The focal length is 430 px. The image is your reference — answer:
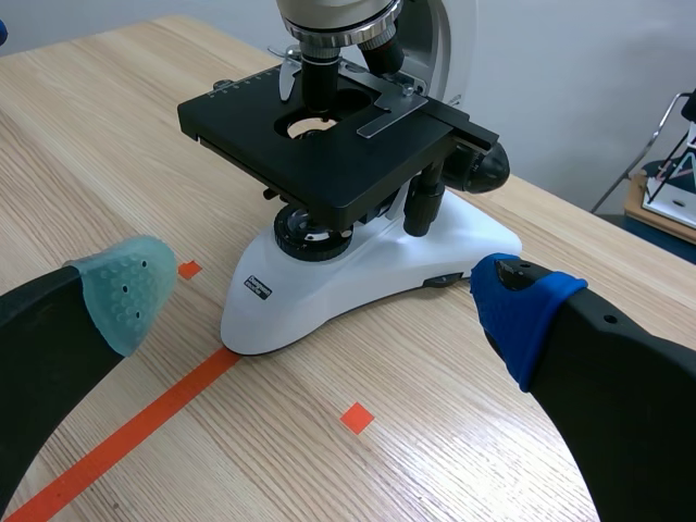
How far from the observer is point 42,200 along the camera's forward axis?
1.508 ft

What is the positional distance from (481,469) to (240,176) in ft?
1.318

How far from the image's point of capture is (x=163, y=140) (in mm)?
552

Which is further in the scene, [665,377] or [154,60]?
[154,60]

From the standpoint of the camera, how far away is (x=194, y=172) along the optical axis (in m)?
0.515

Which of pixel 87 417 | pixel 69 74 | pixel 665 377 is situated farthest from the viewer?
pixel 69 74

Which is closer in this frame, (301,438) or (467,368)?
(301,438)

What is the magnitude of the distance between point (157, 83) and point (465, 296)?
563 millimetres

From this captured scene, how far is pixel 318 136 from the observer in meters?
0.259

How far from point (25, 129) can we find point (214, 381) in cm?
45.3

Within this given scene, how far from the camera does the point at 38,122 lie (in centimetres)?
55.4

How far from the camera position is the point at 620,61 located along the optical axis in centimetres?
119.7

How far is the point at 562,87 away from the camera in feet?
4.109

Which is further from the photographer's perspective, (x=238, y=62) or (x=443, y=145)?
(x=238, y=62)

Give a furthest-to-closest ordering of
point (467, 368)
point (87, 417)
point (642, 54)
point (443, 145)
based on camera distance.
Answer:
point (642, 54) → point (467, 368) → point (87, 417) → point (443, 145)

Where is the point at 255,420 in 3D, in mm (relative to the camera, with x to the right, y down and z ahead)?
(-77, 125, 327)

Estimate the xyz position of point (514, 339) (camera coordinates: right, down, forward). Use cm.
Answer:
(3.9, 2.0, 10.4)

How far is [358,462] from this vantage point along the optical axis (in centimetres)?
31.4

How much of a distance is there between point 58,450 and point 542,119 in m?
1.418

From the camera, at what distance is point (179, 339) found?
0.366m

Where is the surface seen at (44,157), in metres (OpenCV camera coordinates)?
(-0.377, -0.123, 0.509)

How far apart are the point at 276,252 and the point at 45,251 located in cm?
25.1

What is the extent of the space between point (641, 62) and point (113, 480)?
1.515m
